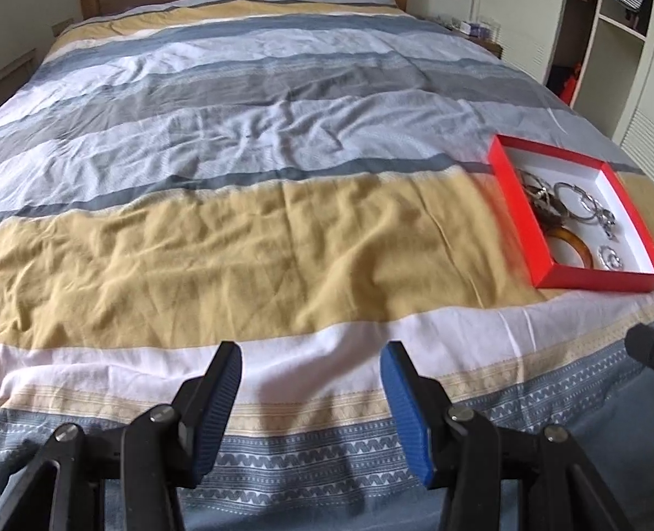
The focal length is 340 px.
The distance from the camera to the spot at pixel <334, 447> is 0.184 metres.
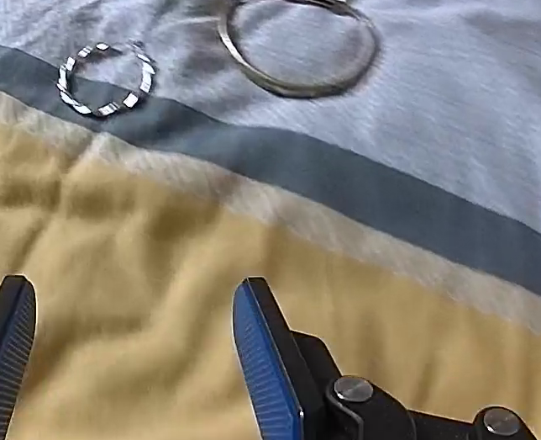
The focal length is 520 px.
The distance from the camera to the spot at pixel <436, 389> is 0.155 metres.
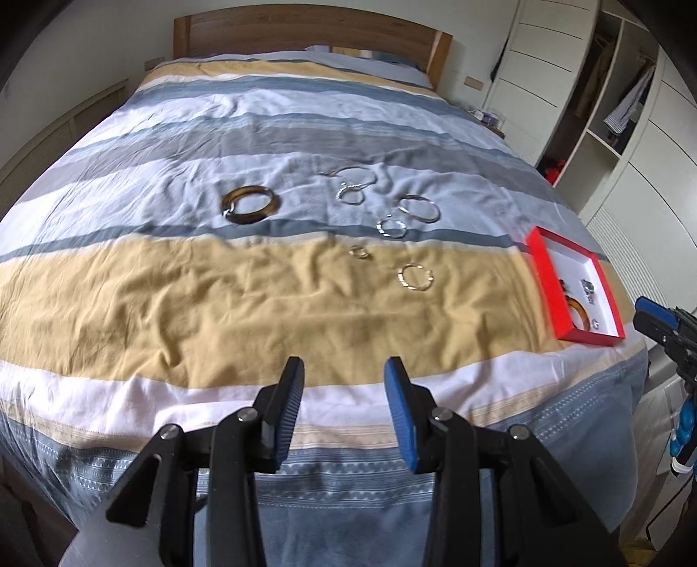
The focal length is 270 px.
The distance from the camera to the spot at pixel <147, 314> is 0.204 metres.
